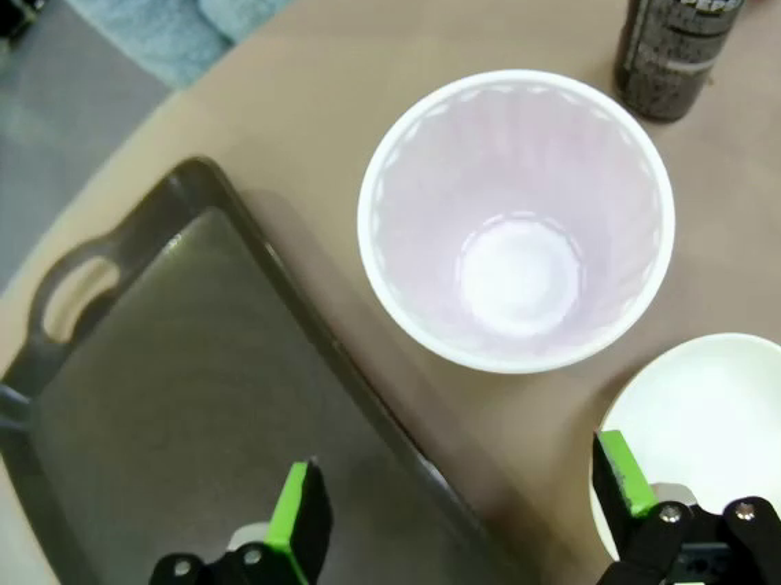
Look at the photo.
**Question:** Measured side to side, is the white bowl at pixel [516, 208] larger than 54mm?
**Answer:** yes

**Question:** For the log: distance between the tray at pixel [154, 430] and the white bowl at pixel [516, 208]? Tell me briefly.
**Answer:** About 246mm.

